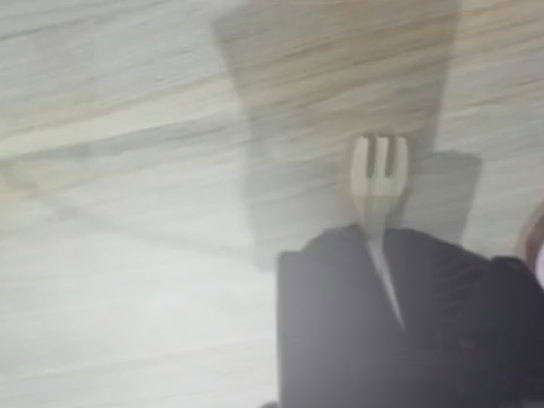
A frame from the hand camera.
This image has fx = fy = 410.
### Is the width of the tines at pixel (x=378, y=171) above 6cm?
No

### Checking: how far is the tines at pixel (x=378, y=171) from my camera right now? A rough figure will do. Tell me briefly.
In camera coordinates, the tines at pixel (x=378, y=171) has a depth of 19cm.

